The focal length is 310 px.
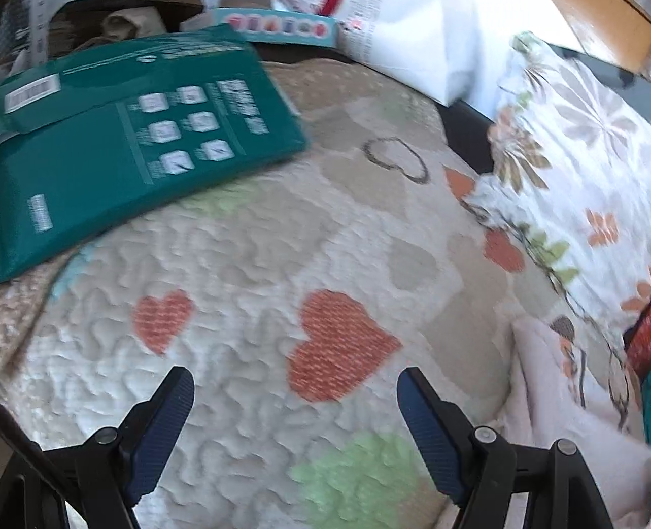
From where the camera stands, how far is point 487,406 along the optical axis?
9.23 inches

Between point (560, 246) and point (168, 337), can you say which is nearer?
point (168, 337)

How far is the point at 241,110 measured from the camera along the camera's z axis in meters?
0.271

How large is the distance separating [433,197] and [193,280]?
31.9cm

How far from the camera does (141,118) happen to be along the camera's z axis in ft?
0.688

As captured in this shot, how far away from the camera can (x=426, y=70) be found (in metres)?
0.469

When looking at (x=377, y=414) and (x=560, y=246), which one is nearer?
(x=377, y=414)

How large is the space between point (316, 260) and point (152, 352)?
5.76 inches

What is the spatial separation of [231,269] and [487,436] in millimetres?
196

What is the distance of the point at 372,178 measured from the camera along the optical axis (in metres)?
0.364

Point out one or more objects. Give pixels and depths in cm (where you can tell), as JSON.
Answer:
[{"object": "pink garment", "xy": [553, 403]}, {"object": "heart-patterned quilt", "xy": [250, 271], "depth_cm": 22.6}, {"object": "floral pillow", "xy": [580, 149]}, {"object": "green flat package", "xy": [123, 149], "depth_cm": 19.9}]

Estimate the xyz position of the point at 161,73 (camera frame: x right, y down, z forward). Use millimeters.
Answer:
(-150, -187, 226)

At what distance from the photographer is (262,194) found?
0.276 meters

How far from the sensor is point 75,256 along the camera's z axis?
0.580ft

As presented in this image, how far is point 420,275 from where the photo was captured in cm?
29.5

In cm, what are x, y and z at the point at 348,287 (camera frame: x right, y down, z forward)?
(1.9, 1.9, 25.4)

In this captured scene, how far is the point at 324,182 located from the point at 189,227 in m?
0.154

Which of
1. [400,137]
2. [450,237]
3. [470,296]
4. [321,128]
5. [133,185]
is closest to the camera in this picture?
[133,185]
